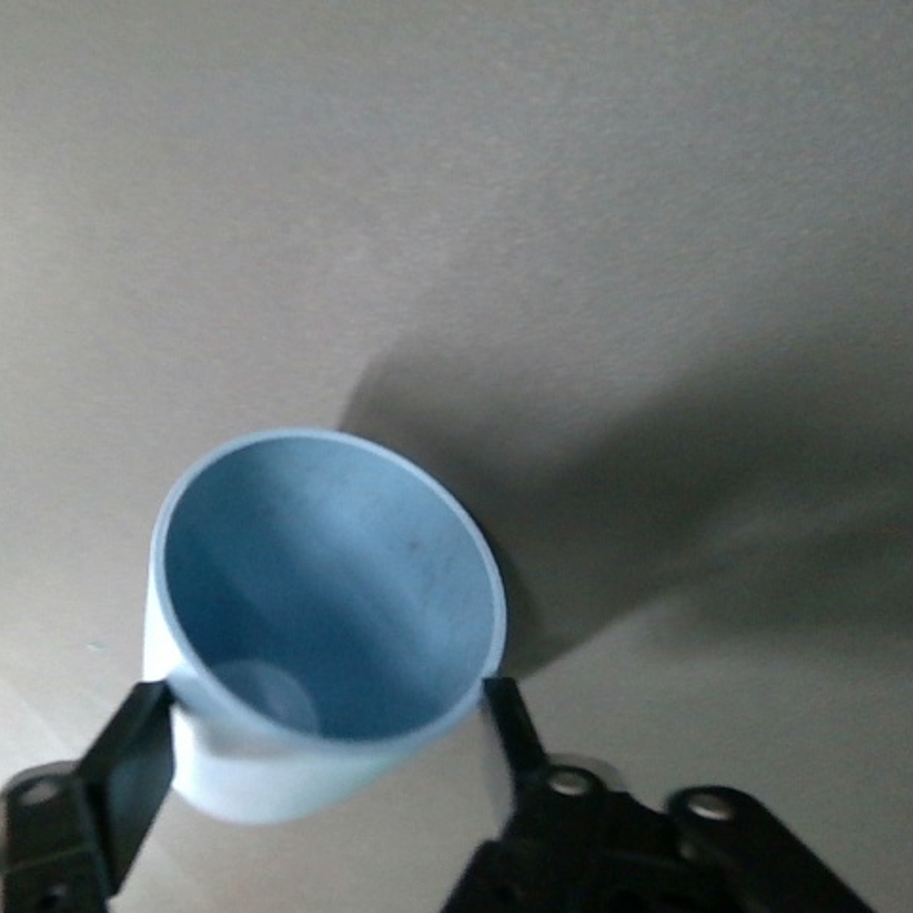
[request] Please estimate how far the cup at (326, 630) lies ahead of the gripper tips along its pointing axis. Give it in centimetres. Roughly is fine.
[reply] ~3 cm.
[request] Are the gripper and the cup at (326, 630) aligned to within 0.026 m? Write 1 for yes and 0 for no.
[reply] 1
